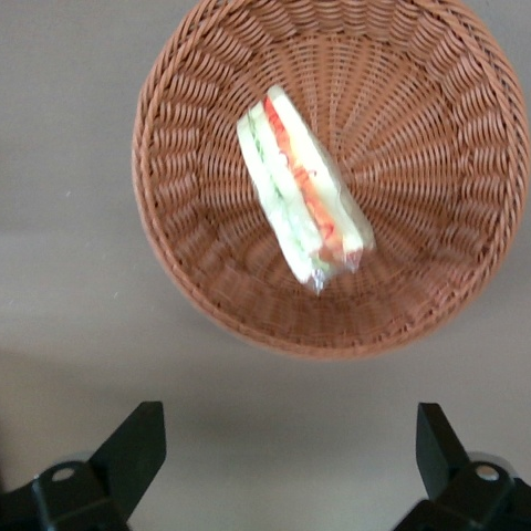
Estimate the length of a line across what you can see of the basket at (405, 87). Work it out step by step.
Physical size ≈ 28.6 cm
Opposite edges: (134, 179), (528, 179)
Size in pixels = 528 − 134 = 394 px
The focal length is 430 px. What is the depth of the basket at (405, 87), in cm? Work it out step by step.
Depth = focal length × physical size / size in pixels = 430 × 28.6 / 394 = 31.2 cm
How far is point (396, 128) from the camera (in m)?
0.34
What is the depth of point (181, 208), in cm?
34.6
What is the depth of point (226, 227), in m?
0.37
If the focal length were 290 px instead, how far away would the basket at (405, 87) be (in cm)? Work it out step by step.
Depth = focal length × physical size / size in pixels = 290 × 28.6 / 394 = 21.1 cm
